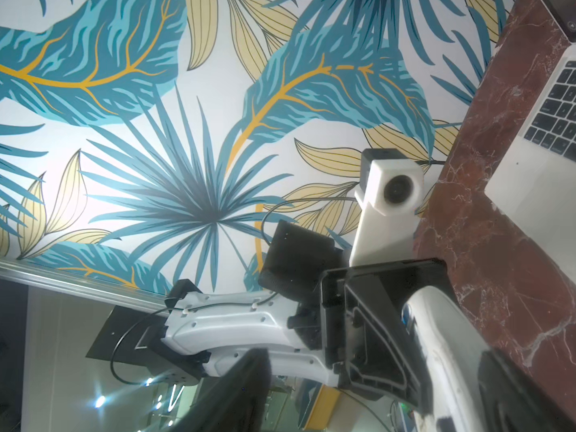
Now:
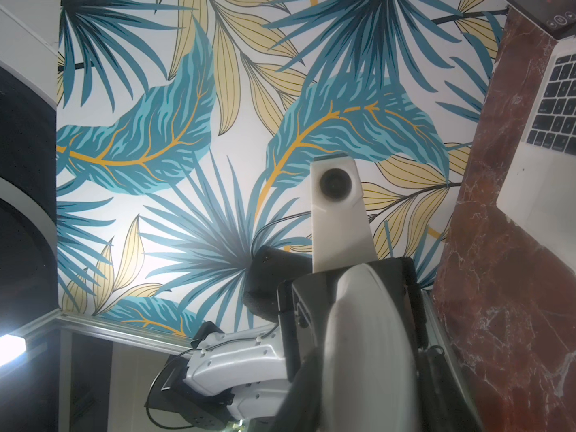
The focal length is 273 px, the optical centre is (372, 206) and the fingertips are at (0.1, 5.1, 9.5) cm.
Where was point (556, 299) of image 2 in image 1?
[535, 286]
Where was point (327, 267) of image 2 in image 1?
[365, 262]
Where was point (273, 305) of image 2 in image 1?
[294, 284]
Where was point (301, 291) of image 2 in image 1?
[360, 294]
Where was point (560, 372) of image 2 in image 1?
[531, 347]
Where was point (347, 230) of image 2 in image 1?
[394, 230]
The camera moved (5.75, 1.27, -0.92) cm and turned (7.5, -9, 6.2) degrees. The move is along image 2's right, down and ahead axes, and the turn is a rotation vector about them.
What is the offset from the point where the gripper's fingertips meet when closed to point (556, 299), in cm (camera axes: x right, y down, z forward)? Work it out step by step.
Same point in image 1: (535, 286)
Lens distortion: small
Without the rotation = (535, 286) rotated by (-7.5, 9, -6.2) degrees = (622, 315)
Disparity in x = 622 - 556 = 66 px
Pixels from centre = 622 - 372 = 250 px
Depth = (focal length * move right - pixels from centre * move ahead) / disparity = (273 * 5.75 - 250 * (-0.92)) / 66 = (1569.75 - (-230)) / 66 = 1799.75 / 66 = 27.3 cm
Right of the camera ~ 18.5 cm
Down from the camera ~ 8.7 cm
Offset = (right, down, depth) - fingertips = (18.5, 8.7, 27.3) - (0.1, 5.1, 9.5) = (18.4, 3.6, 17.8) cm
Between the fingers? no
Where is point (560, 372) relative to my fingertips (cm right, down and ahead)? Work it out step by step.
Same point in image 1: (531, 347)
Lens distortion: small
Without the rotation = (531, 347) rotated by (-7.5, 9, -6.2) degrees = (633, 393)
Disparity in x = 633 - 560 = 73 px
Pixels from centre = 633 - 372 = 261 px
Depth = (focal length * move right - pixels from centre * move ahead) / disparity = (273 * 5.75 - 261 * (-0.92)) / 73 = (1569.75 - (-240.12)) / 73 = 1809.87 / 73 = 24.8 cm
Right of the camera ~ 17.2 cm
Down from the camera ~ 14.1 cm
Offset = (right, down, depth) - fingertips = (17.2, 14.1, 24.8) - (0.1, 5.1, 9.5) = (17.1, 9.0, 15.3) cm
Between the fingers? no
